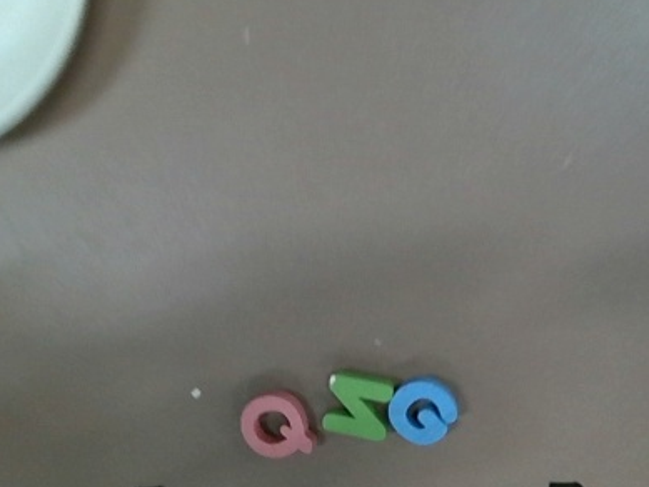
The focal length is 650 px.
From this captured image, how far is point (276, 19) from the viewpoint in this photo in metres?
0.300

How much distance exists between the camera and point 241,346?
0.328 meters

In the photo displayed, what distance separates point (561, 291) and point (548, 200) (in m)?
0.042

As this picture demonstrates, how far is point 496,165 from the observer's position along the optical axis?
0.286m

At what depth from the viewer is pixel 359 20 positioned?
29.2cm

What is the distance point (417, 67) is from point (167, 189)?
0.133m

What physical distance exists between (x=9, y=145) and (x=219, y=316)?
134 mm

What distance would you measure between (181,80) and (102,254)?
0.313ft

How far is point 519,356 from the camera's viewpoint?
296 millimetres

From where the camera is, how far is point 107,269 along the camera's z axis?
0.338m

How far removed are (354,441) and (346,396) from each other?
0.093ft

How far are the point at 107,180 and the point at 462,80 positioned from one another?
7.02 inches

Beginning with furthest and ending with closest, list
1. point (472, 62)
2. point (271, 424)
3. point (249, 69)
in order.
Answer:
point (271, 424), point (249, 69), point (472, 62)

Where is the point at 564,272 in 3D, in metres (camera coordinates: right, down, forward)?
(0.110, 0.013, 0.286)

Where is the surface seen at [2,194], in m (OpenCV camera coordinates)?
(-0.161, -0.025, 0.345)

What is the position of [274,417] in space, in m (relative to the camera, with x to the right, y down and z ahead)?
(-0.025, 0.088, 0.329)

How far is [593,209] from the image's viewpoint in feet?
0.915

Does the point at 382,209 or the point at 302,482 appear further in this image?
the point at 302,482

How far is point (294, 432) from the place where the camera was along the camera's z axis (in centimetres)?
31.9

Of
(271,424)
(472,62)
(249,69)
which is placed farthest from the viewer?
(271,424)

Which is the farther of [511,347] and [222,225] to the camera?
[222,225]

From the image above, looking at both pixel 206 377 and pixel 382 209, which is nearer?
pixel 382 209

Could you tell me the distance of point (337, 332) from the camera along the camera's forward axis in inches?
12.40
